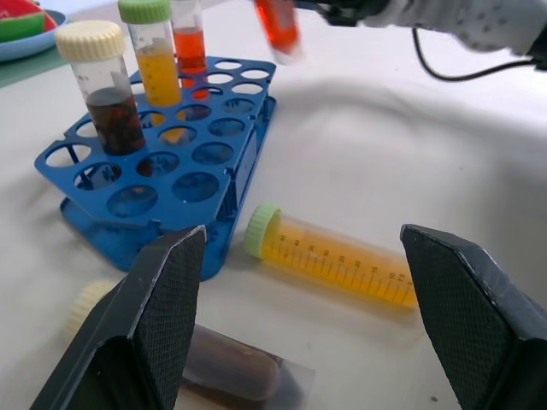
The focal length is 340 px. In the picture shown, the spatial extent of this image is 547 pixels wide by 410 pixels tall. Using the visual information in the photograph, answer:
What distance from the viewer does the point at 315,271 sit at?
0.642ft

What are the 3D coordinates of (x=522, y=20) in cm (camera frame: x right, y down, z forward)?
(20.6, -15.3, 27.6)

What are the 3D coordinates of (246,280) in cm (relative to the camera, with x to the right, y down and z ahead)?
(-1.6, 4.6, 20.4)

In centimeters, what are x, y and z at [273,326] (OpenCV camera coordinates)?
(0.0, 6.6, 18.3)

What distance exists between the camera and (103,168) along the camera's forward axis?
0.772ft

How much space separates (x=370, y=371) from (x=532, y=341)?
0.410ft

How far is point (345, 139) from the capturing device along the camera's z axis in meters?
0.315

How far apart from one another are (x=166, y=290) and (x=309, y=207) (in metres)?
0.185

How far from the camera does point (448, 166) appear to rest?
287 mm

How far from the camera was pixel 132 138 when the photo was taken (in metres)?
0.221

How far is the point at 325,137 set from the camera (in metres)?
0.317

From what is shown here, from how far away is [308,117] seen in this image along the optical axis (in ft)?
1.131

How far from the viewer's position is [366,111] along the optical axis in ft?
1.159

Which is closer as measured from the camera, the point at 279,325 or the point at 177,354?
the point at 177,354

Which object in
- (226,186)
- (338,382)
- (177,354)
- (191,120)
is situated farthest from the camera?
(191,120)

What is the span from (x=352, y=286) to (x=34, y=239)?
211mm

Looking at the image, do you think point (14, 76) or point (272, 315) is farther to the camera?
point (14, 76)

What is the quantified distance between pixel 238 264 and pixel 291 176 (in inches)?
3.74

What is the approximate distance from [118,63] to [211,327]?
157 mm

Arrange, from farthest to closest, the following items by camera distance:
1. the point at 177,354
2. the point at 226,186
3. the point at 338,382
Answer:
the point at 226,186 > the point at 338,382 > the point at 177,354

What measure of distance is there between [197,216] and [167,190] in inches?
1.20

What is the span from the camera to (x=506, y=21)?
280 mm

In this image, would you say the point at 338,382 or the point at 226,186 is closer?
the point at 338,382
